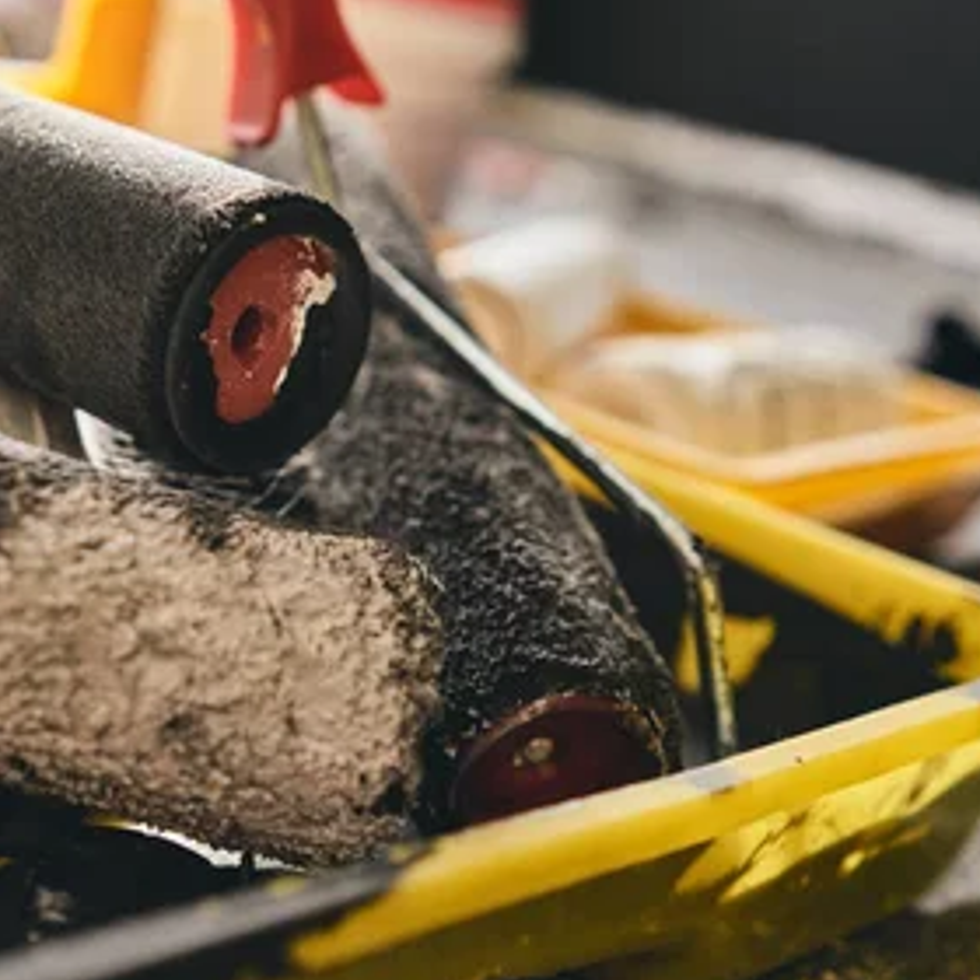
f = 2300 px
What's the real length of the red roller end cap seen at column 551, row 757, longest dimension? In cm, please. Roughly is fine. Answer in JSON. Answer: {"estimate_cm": 4}
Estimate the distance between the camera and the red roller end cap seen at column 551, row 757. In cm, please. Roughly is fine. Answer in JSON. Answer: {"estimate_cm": 45}
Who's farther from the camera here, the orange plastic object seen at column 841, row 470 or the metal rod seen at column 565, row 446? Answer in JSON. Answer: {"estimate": "orange plastic object"}
